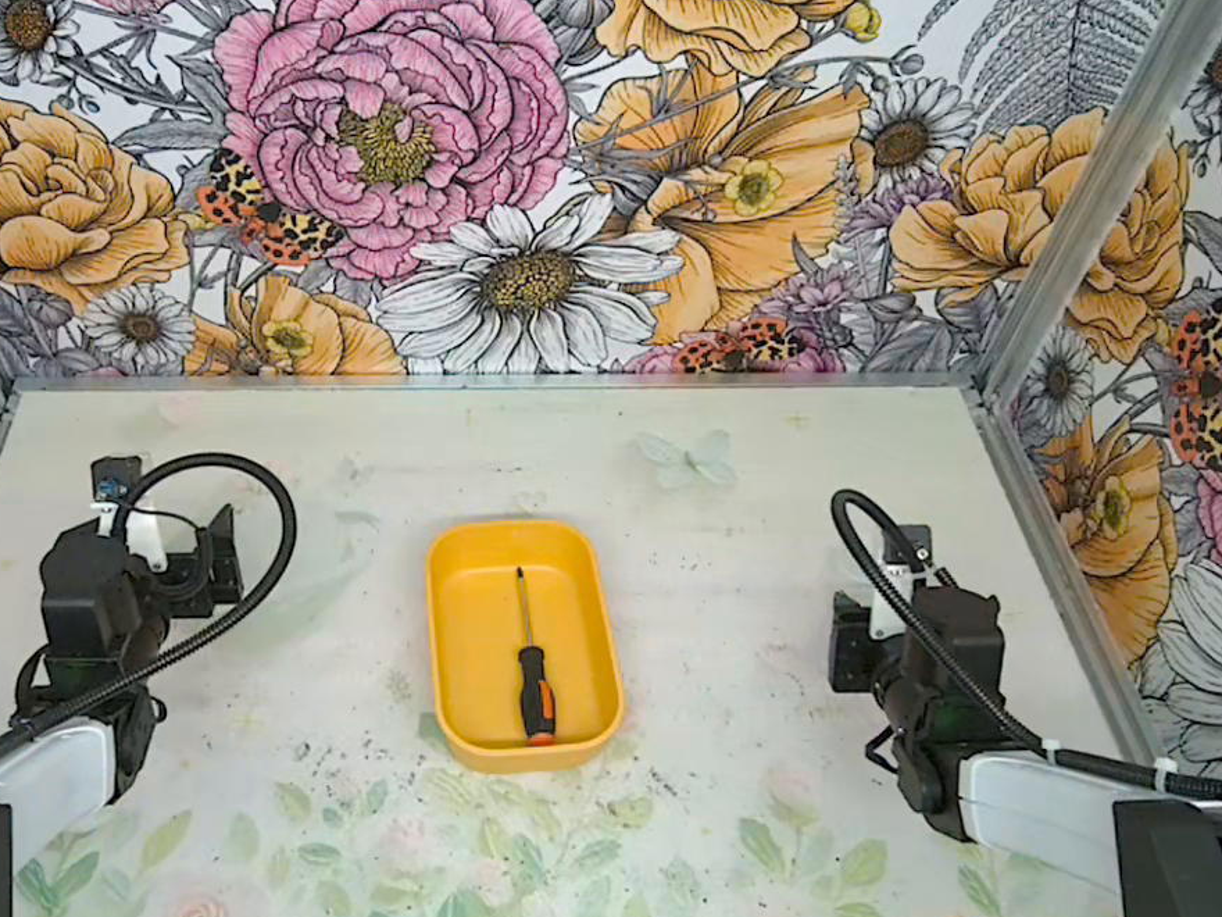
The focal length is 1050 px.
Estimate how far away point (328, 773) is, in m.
0.934
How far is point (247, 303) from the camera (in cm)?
119.9
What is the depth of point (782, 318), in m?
1.218
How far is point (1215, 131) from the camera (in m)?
0.930
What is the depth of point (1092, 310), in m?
1.110
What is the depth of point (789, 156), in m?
1.046
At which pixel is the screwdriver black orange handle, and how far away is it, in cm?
(538, 716), 93.0 cm
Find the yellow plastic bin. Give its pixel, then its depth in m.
(481, 620), 1.044 m
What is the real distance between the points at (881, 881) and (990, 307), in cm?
68.0
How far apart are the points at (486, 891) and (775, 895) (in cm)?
23.8
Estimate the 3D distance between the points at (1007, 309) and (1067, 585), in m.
0.321
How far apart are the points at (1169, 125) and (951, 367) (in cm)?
35.8
